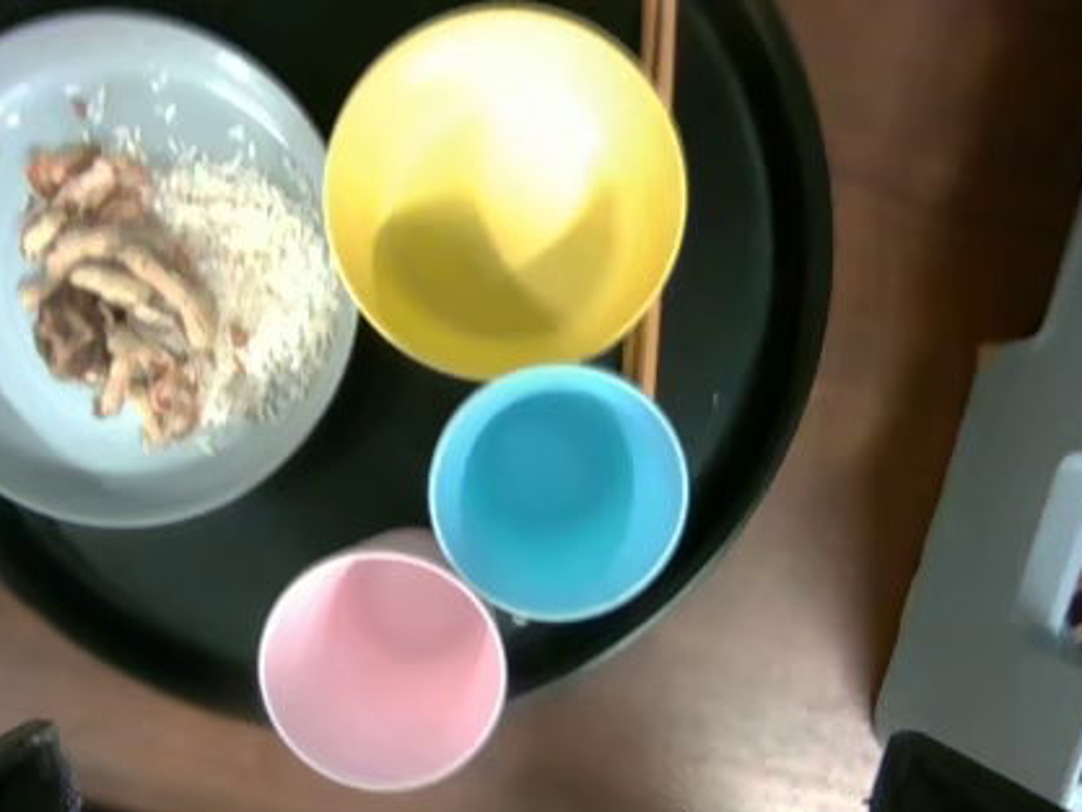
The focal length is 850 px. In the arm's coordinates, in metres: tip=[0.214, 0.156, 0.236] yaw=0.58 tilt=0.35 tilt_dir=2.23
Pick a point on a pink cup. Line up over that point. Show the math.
Pink cup: at (380, 662)
Where the gripper would land: (486, 508)
Gap right in the picture ≈ -0.040 m
Gap up in the picture ≈ -0.059 m
Picture right, in the arm's axes = (cos(yaw), sin(yaw)) = (cos(0.58), sin(0.58)) = (0.836, 0.548)
Picture up, in the arm's axes = (-sin(yaw), cos(yaw)) = (-0.548, 0.836)
Move = gap right × picture right + gap up × picture up = -0.040 × (0.836, 0.548) + (-0.059) × (-0.548, 0.836) = (-0.001, -0.071) m
Target = tip + move = (0.214, 0.156) + (-0.001, -0.071) = (0.213, 0.085) m
Distance to move = √((-0.001)² + (-0.071)²) = 0.071 m
Already lined up (within 0.02 m)? 0.071 ≥ 0.02, so no
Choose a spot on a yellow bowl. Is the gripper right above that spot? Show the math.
Yellow bowl: at (507, 180)
Where the gripper would land: (486, 508)
Gap right in the picture ≈ 0.006 m
Gap up in the picture ≈ 0.125 m
Picture right, in the arm's axes = (cos(yaw), sin(yaw)) = (cos(0.58), sin(0.58)) = (0.836, 0.548)
Picture up, in the arm's axes = (-sin(yaw), cos(yaw)) = (-0.548, 0.836)
Move = gap right × picture right + gap up × picture up = 0.006 × (0.836, 0.548) + 0.125 × (-0.548, 0.836) = (-0.063, 0.108) m
Target = tip + move = (0.214, 0.156) + (-0.063, 0.108) = (0.151, 0.264) m
Distance to move = √((-0.063)² + 0.108²) = 0.125 m
Lined up (within 0.02 m)? 0.125 ≥ 0.02, so no
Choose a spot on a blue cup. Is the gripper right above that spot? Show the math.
Blue cup: at (559, 470)
Where the gripper would land: (486, 508)
Gap right in the picture ≈ 0.028 m
Gap up in the picture ≈ 0.012 m
Picture right, in the arm's axes = (cos(yaw), sin(yaw)) = (cos(0.58), sin(0.58)) = (0.836, 0.548)
Picture up, in the arm's axes = (-sin(yaw), cos(yaw)) = (-0.548, 0.836)
Move = gap right × picture right + gap up × picture up = 0.028 × (0.836, 0.548) + 0.012 × (-0.548, 0.836) = (0.017, 0.025) m
Target = tip + move = (0.214, 0.156) + (0.017, 0.025) = (0.231, 0.181) m
Distance to move = √(0.017² + 0.025²) = 0.030 m
Lined up (within 0.02 m)? 0.030 ≥ 0.02, so no
